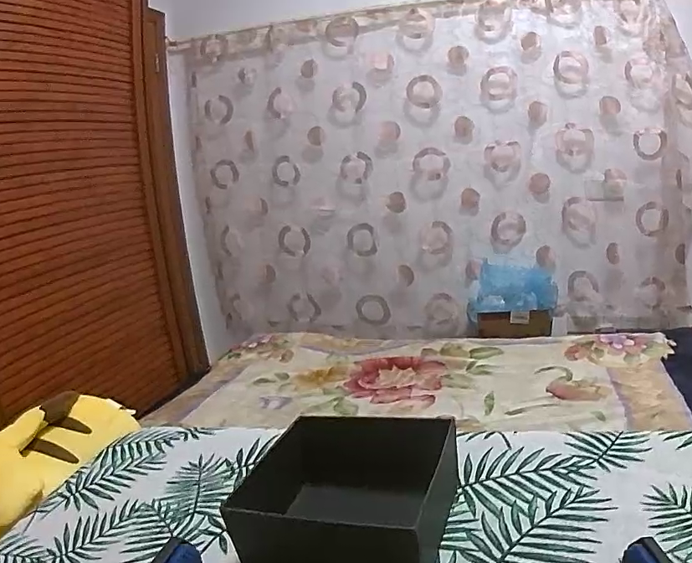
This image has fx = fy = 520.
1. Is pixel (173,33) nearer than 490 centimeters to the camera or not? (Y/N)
Y
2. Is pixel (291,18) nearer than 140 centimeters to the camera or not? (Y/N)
N
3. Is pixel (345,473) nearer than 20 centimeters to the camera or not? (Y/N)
N
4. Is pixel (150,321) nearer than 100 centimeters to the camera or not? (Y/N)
N
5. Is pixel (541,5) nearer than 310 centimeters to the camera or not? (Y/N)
Y
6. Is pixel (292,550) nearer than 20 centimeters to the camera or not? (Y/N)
N
